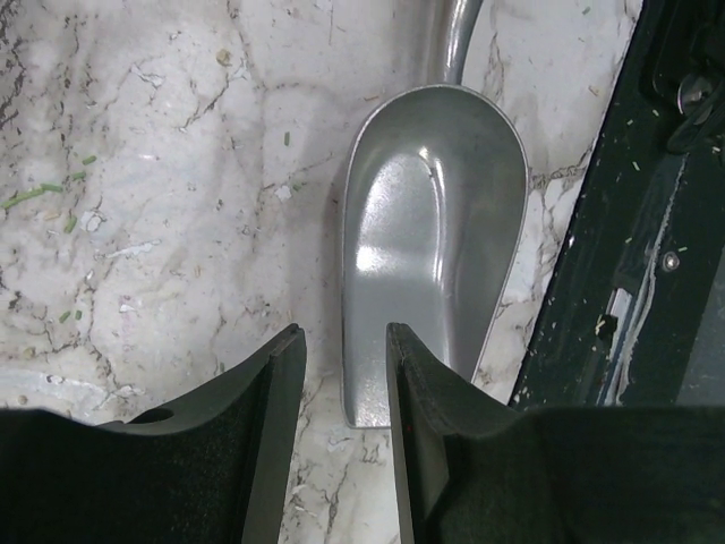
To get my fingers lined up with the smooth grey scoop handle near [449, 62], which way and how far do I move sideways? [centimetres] 4.1 centimetres right
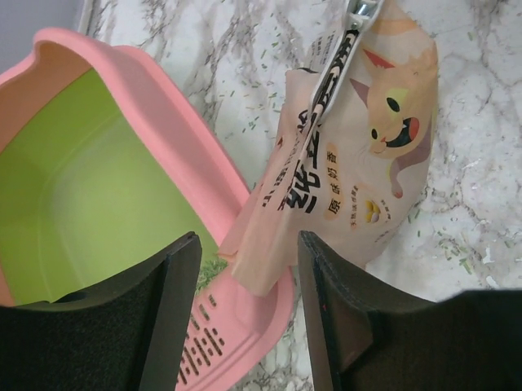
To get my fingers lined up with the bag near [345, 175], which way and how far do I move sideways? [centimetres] 5.9 centimetres right
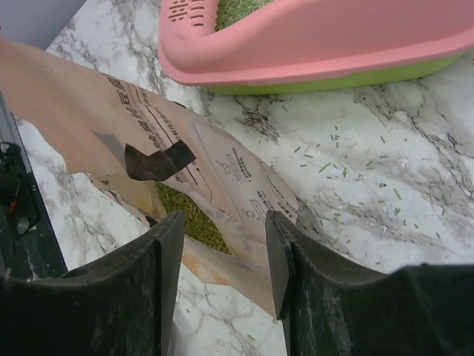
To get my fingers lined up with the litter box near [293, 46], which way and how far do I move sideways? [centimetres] 5.9 centimetres right
